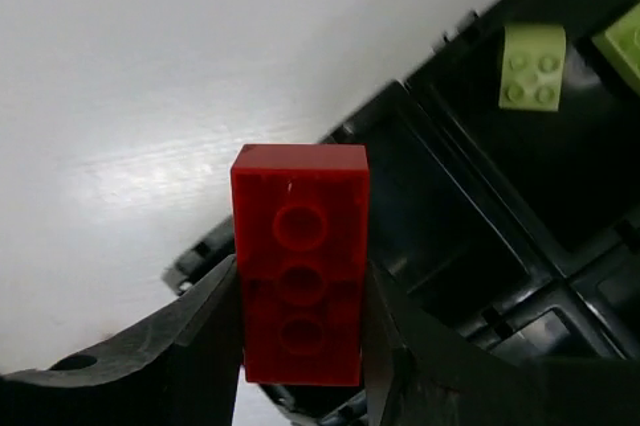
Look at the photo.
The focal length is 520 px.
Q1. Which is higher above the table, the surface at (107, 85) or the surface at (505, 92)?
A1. the surface at (505, 92)

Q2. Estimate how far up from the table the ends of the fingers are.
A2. 18 centimetres

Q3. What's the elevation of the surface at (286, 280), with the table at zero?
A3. 19 centimetres

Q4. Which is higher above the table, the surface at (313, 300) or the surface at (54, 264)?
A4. the surface at (313, 300)

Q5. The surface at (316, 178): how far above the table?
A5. 19 centimetres

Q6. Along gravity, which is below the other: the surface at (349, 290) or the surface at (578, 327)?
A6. the surface at (578, 327)

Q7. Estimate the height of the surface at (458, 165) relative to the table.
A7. 8 centimetres

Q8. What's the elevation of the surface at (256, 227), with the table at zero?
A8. 19 centimetres

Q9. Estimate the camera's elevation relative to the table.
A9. 32 centimetres

